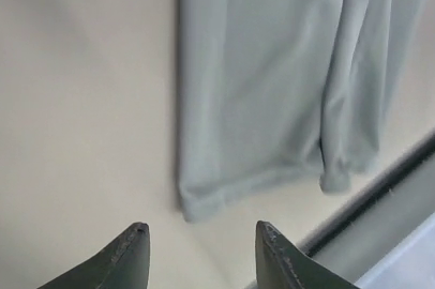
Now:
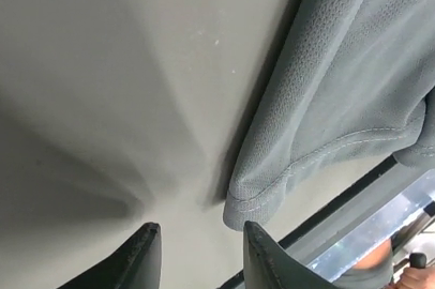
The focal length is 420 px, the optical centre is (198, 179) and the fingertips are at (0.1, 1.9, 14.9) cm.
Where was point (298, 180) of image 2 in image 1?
[234, 197]
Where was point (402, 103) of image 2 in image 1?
[296, 146]
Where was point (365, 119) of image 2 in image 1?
[274, 157]
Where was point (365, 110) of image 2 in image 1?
[271, 151]
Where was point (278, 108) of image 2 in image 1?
[191, 119]
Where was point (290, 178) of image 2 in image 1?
[226, 193]
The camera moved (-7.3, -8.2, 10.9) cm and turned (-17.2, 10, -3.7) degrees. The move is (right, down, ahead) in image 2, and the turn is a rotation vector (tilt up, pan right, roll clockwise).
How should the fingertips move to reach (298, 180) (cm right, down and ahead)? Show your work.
Same point in image 1: (234, 197)
Lens distortion: small
With the camera's turn undone = (234, 197) rotated by (17.2, -10, 3.7) degrees = (163, 68)
Shift in x = 163 − 298 = -135 px
Pixels from centre = 163 − 198 = -35 px
Depth = (focal length × move right − pixels from centre × move ahead) / shift = (420 × (-7.3) − (-35) × 10.9) / (-135) = (-3066 − (-381.5)) / (-135) = -2684.5 / (-135) = 19.9 cm
Right of the camera = (x − centre x) × depth / focal length = (298 − 198) × 19.9 / 420 = 4.7 cm
Down from the camera = (y − centre y) × depth / focal length = (180 − 179) × 19.9 / 420 = 0.0 cm
From the fingertips = (right, down, depth) − fingertips = (4.7, 0.0, 19.9) − (0.1, 1.9, 14.9) = (4.6, -1.9, 5.0) cm
Between the fingers? no
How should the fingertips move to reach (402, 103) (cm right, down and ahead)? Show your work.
Same point in image 1: (296, 146)
Lens distortion: small
With the camera's turn undone = (296, 146) rotated by (17.2, -10, 3.7) degrees = (231, 19)
Shift in x = 231 − 402 = -171 px
Pixels from centre = 231 − 198 = 33 px
Depth = (focal length × move right − pixels from centre × move ahead) / shift = (420 × (-7.3) − 33 × 10.9) / (-171) = (-3066 − 359.7) / (-171) = -3425.7 / (-171) = 20.0 cm
Right of the camera ≈ 9.9 cm
Down from the camera ≈ -3.7 cm
From the fingertips = (right, down, depth) − fingertips = (9.9, -3.7, 20.0) − (0.1, 1.9, 14.9) = (9.8, -5.6, 5.1) cm
Between the fingers? no
